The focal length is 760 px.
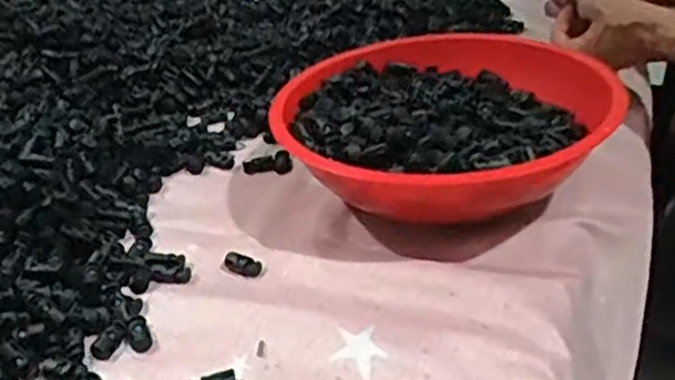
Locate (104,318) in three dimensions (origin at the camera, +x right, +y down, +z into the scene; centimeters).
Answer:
(-14.9, 8.2, 47.6)

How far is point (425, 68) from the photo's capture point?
64.1cm

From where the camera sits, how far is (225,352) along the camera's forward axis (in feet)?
1.499

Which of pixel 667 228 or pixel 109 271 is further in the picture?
pixel 667 228

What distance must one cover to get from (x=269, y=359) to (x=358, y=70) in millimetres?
279

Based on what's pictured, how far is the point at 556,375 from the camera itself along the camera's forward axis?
0.420 m

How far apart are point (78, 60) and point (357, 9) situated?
0.942 ft

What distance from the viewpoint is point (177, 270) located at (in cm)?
52.0

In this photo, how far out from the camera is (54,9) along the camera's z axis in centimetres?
80.7

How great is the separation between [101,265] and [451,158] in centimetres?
25.1

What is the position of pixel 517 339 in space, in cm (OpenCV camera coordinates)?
(10.2, 8.6, 44.2)

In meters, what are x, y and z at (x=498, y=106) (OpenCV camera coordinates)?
(0.123, -0.064, 0.589)

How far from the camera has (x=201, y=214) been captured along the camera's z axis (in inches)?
23.35

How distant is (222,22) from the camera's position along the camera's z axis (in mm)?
897

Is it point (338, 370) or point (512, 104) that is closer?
point (338, 370)

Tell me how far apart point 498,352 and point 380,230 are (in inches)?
5.33

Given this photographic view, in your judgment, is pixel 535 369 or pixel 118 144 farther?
pixel 118 144

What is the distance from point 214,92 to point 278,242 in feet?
0.892

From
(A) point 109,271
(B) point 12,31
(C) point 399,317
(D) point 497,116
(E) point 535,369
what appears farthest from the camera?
(B) point 12,31

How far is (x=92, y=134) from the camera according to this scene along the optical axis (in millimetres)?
611

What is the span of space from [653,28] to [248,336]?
414mm

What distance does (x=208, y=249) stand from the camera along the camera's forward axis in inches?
21.50

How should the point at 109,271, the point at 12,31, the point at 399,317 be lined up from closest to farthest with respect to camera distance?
1. the point at 399,317
2. the point at 109,271
3. the point at 12,31
